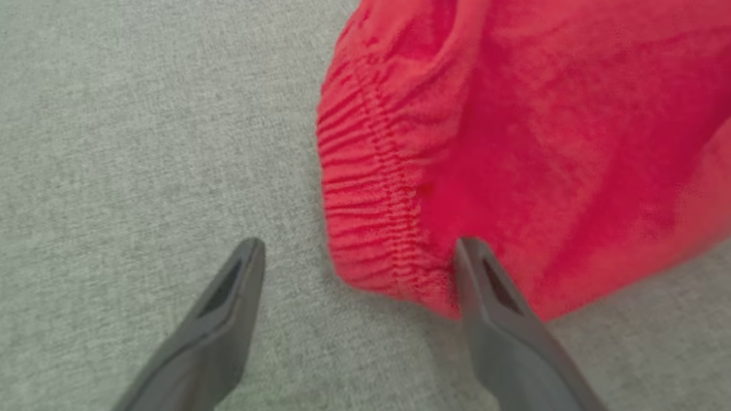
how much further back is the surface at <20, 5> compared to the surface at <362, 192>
4.0 in.

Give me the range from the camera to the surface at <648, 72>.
4.7 in.

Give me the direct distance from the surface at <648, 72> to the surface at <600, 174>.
1.1 in.

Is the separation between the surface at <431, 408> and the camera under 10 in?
Yes.

